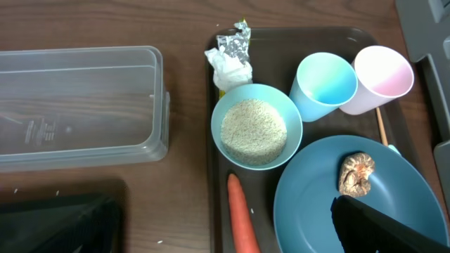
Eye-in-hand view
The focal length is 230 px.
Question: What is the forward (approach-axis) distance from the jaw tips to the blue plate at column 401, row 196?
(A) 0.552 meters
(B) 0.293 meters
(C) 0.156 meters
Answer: C

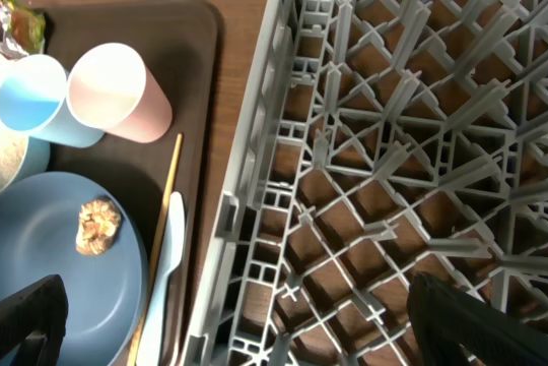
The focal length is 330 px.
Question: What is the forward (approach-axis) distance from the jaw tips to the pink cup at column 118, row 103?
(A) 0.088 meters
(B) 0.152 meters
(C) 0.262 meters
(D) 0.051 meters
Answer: C

